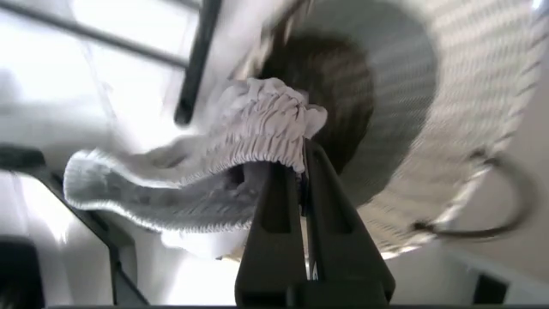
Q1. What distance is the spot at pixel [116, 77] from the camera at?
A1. Roughly 61.2 centimetres.

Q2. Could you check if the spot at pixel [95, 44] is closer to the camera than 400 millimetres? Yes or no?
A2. No.

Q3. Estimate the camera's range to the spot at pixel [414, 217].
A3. Roughly 38.3 centimetres.

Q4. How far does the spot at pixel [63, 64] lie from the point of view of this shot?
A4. Roughly 58.5 centimetres.

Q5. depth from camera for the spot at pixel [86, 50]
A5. Roughly 59.2 centimetres.

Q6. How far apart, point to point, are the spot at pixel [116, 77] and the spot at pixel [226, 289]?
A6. Roughly 58.4 centimetres.

